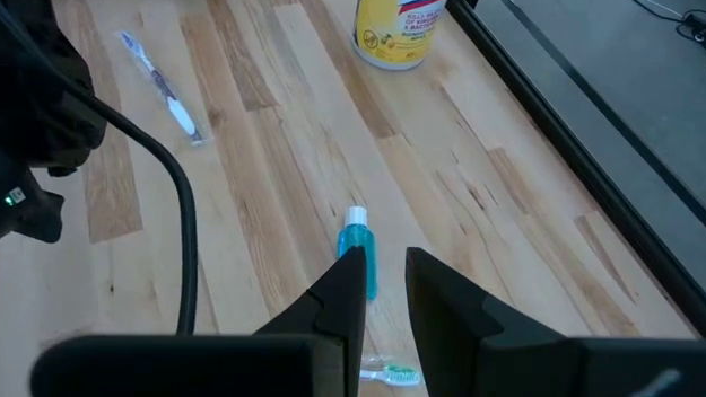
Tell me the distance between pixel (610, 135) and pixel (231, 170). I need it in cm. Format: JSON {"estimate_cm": 215.8}
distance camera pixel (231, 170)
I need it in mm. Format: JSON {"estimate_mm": 395}
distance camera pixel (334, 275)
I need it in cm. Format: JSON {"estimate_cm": 8.3}
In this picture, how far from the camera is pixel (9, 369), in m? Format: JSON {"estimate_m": 0.283}
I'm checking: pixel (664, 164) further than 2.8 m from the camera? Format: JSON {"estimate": false}
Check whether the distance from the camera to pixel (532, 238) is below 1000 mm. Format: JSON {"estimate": true}
